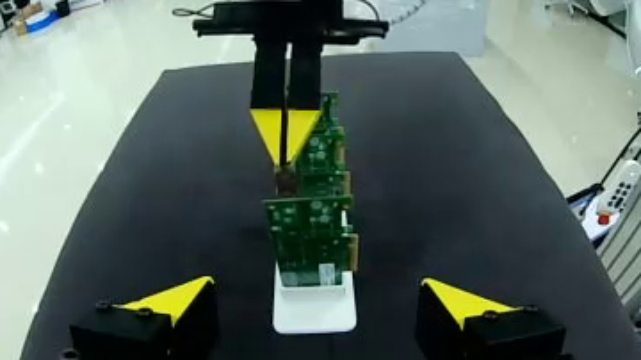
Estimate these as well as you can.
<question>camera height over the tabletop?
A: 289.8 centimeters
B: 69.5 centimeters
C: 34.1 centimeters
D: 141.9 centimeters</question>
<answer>C</answer>
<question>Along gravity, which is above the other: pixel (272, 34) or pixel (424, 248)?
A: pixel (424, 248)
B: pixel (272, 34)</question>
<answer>B</answer>
